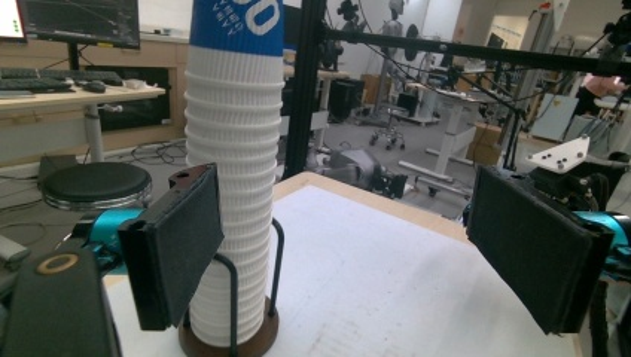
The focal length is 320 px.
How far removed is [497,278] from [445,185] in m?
2.267

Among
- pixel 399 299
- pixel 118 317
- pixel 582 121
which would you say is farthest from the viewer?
pixel 582 121

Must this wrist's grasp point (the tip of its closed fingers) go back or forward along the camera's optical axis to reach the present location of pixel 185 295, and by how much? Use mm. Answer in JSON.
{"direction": "back", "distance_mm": 36}

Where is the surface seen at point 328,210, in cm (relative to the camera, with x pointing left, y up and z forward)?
(-2.5, -6.5, 64.8)

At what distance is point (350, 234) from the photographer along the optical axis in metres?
0.577

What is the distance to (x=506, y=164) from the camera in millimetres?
1726

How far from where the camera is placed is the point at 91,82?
1.418m

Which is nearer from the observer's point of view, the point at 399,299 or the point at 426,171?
the point at 399,299

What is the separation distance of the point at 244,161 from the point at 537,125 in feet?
18.264

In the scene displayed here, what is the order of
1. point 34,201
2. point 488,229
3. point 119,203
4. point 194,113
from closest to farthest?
point 488,229
point 194,113
point 119,203
point 34,201

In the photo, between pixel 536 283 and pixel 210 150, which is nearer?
pixel 536 283

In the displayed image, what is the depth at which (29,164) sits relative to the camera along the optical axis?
2014 millimetres

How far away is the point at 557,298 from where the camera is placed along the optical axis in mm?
69

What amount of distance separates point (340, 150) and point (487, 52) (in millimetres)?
1298

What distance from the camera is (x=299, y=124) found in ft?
4.956

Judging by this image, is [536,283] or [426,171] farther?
[426,171]

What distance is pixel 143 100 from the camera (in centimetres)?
248.8

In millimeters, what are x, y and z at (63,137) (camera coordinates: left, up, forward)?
(1268, 204, 1608)

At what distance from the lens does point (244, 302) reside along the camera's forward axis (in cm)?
31.2

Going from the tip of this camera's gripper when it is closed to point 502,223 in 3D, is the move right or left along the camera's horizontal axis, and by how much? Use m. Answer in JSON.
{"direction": "right", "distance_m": 0.042}

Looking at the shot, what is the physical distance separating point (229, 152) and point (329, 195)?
48.2cm

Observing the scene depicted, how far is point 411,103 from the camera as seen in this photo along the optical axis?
4.934m

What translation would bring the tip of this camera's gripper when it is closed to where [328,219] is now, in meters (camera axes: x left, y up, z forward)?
(-0.014, -0.071, 0.501)

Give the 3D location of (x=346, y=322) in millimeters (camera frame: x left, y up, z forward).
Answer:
(-37, -175, 391)

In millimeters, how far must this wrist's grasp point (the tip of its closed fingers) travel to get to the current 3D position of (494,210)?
47

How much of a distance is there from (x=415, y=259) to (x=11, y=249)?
1.478 metres

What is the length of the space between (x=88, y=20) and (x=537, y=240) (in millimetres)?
1937
